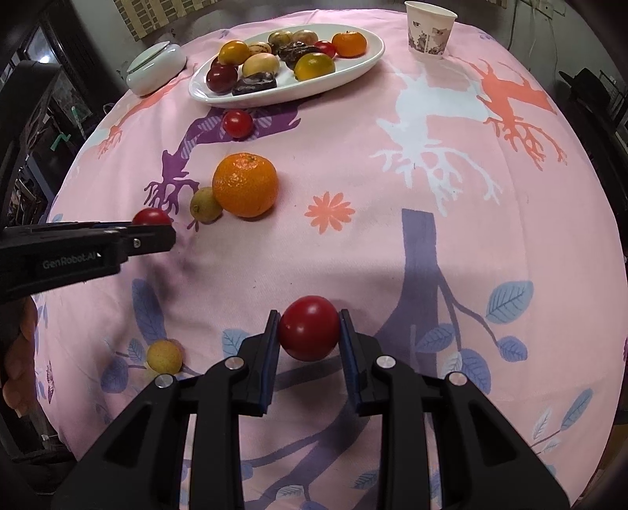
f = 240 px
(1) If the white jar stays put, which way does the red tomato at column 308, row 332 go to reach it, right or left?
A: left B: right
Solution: A
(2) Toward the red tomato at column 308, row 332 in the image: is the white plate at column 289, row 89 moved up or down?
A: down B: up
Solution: A
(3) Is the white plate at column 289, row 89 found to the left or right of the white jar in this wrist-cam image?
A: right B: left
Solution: A
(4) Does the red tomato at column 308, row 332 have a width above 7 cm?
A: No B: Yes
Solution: A
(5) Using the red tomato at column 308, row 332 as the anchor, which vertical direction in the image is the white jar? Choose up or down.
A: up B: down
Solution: A
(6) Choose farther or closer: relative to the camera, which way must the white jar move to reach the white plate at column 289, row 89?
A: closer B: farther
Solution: A
